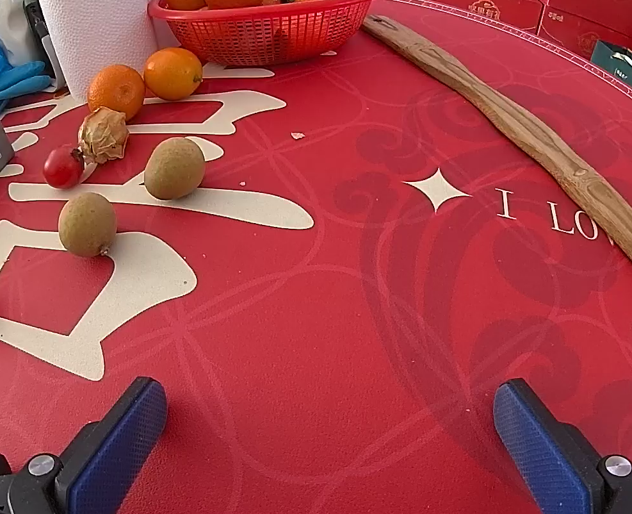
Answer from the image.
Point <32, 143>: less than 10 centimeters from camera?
No
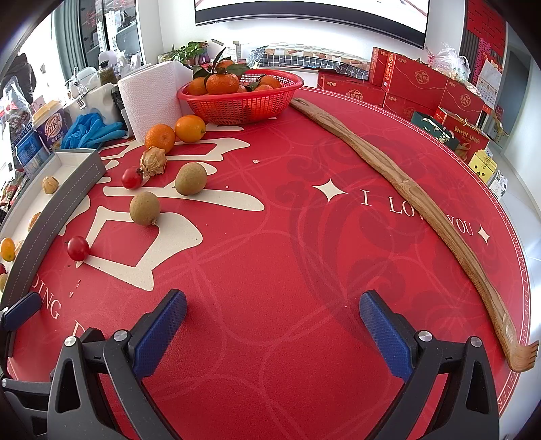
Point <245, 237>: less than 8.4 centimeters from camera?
No
